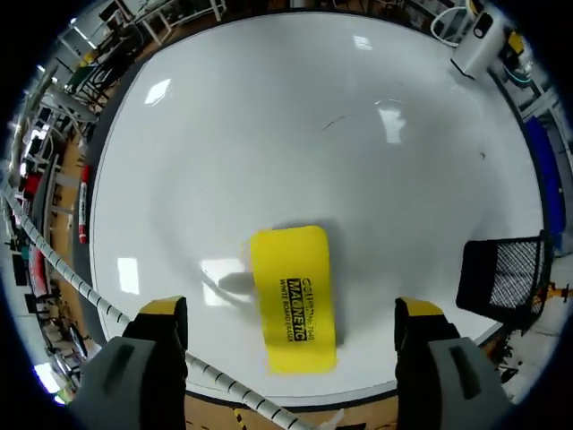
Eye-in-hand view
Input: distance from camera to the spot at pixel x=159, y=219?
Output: 15.1 cm
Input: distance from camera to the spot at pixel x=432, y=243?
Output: 13.4 cm
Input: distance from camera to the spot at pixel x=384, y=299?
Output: 13.2 cm
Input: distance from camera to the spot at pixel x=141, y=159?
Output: 16.3 cm
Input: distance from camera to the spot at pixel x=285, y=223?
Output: 14.4 cm
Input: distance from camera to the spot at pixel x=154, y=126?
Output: 16.9 cm
